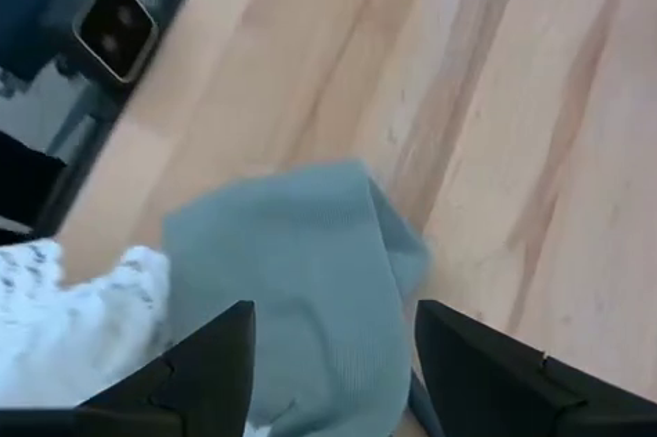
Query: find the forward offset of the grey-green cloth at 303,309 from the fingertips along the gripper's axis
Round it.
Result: 2 in
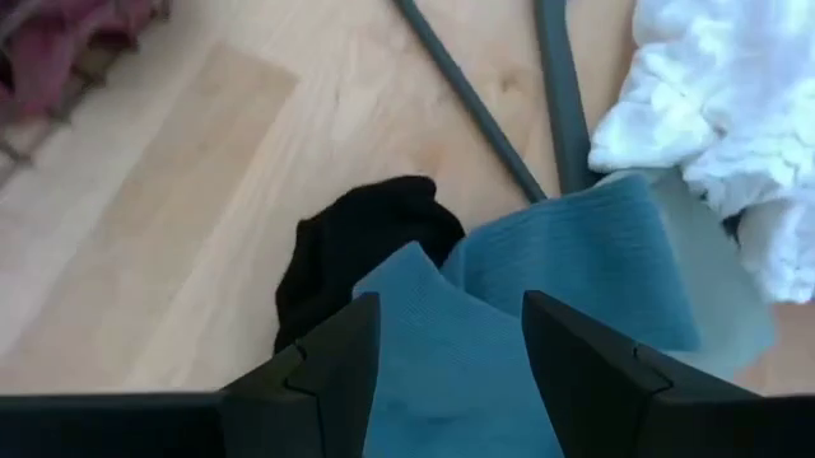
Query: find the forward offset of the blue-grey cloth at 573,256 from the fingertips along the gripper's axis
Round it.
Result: 4 in
